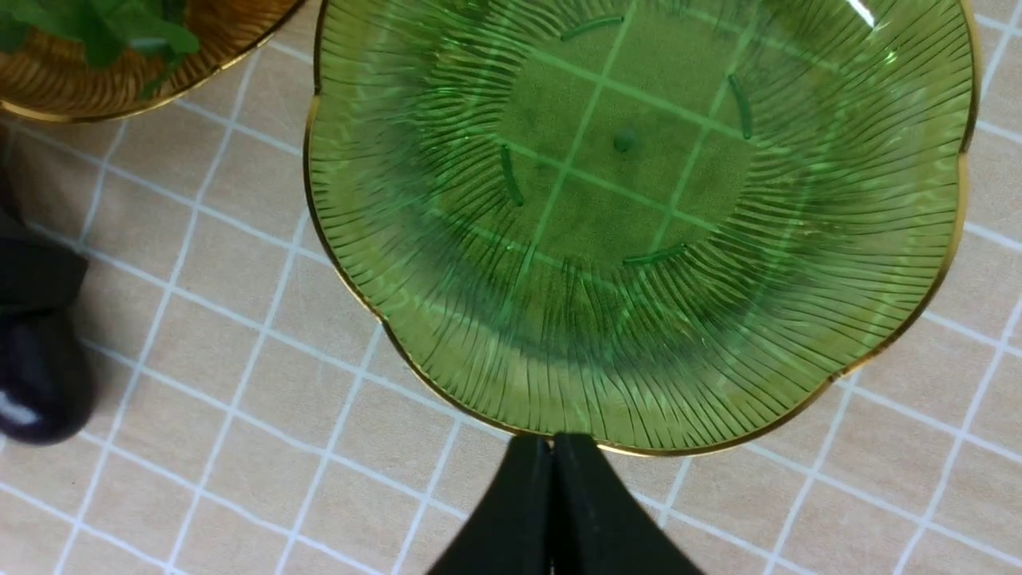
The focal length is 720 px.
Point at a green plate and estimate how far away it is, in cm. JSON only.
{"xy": [639, 240], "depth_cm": 31.1}
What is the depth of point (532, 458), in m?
0.10
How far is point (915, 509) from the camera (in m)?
0.30
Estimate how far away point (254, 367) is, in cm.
32.7
